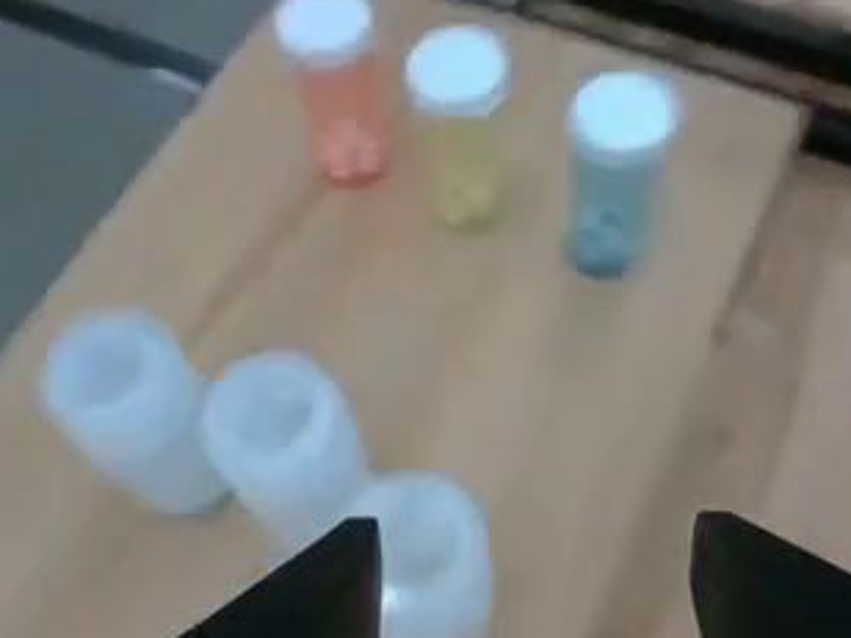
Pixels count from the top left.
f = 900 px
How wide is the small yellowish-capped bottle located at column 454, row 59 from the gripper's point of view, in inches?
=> ~0.9 inches
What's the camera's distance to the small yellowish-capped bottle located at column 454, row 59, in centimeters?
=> ~23.5 centimeters
